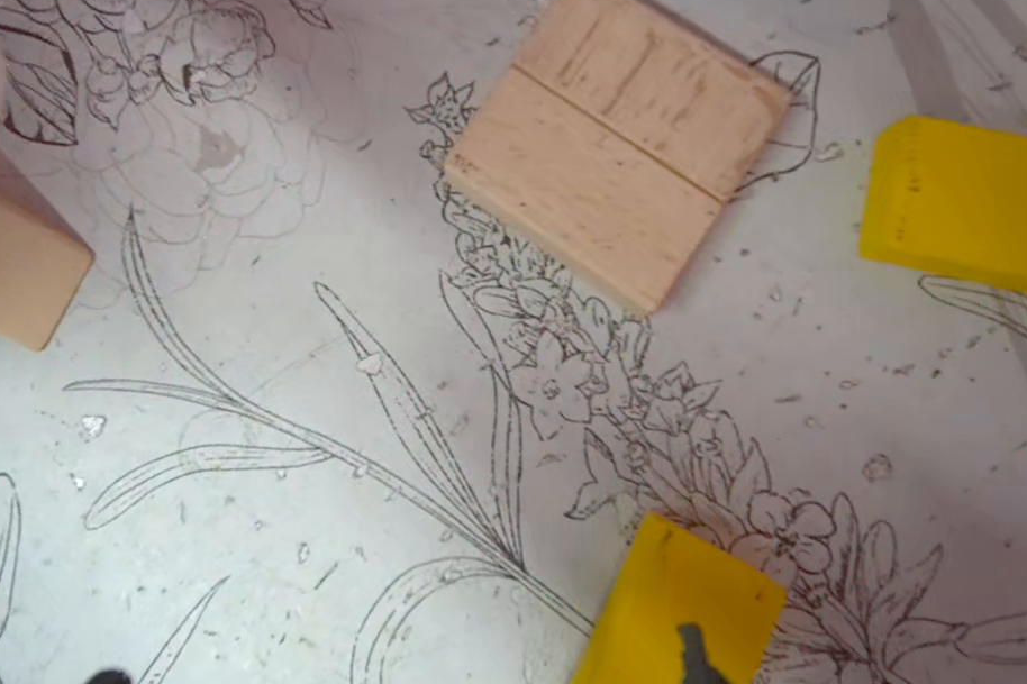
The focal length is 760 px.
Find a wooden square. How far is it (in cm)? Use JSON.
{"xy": [610, 145], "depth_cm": 17.9}
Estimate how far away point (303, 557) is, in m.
0.189
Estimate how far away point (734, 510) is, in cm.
17.9
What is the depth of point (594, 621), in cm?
17.9
